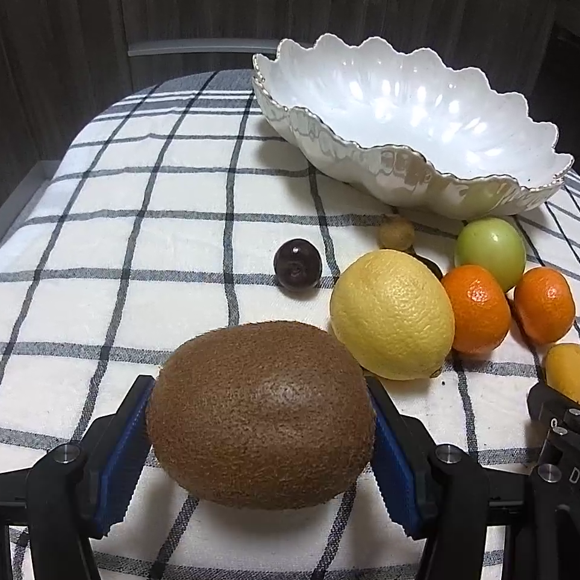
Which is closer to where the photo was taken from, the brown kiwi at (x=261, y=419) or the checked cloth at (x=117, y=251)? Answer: brown kiwi
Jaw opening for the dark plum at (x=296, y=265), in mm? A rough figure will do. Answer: 26
